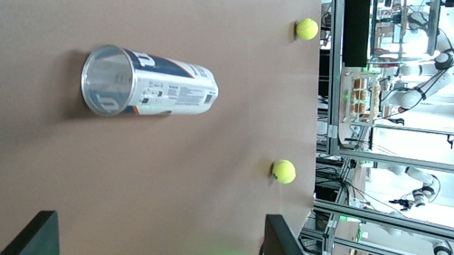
Input: What is the distance that the fingertips are from the can?
a. 17.3 in
b. 9.3 in
c. 32.1 in
d. 5.0 in
Output: b
